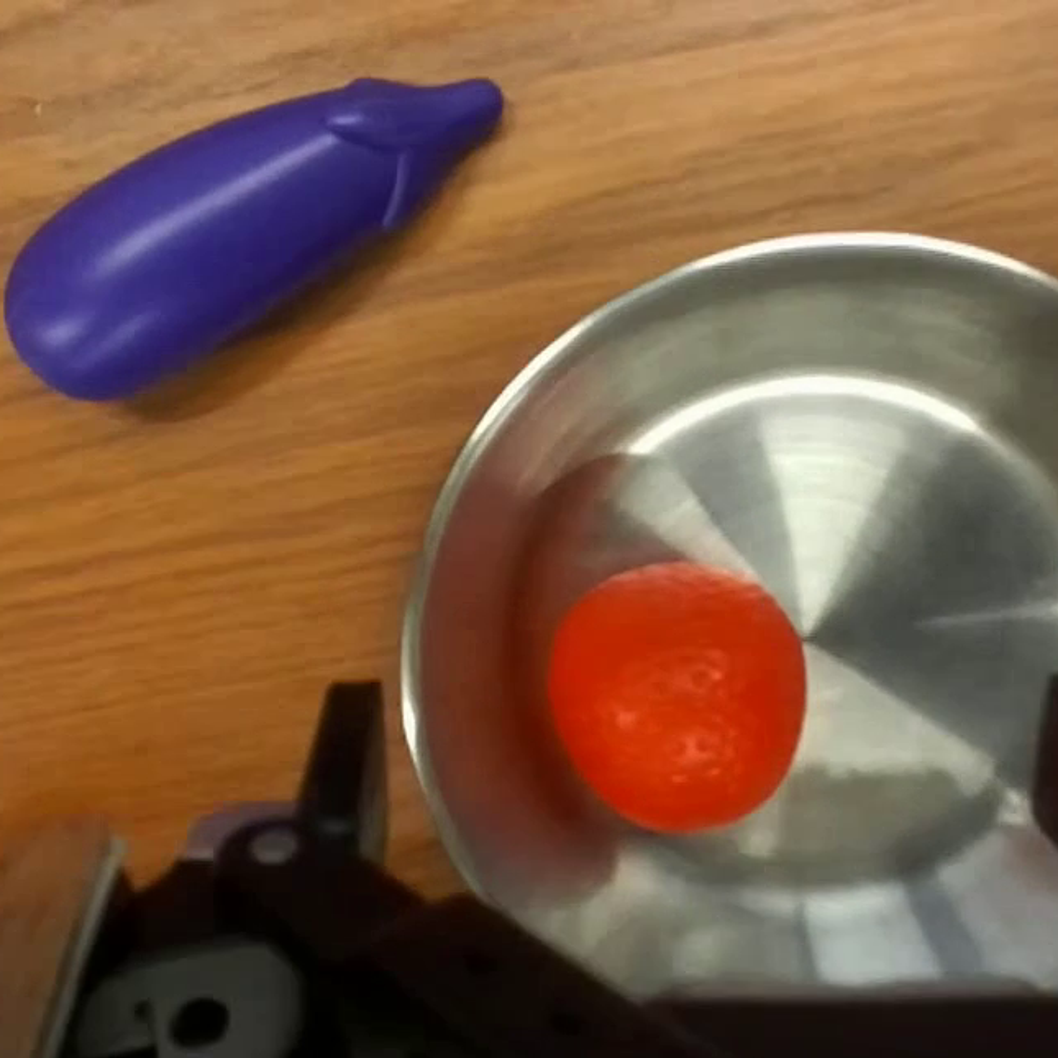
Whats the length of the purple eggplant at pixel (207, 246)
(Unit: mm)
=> 90 millimeters
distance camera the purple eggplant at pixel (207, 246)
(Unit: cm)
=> 19.4 centimeters
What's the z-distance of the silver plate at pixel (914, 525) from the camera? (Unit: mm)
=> 217 millimeters
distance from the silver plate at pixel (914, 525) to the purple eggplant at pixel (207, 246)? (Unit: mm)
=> 131 millimeters
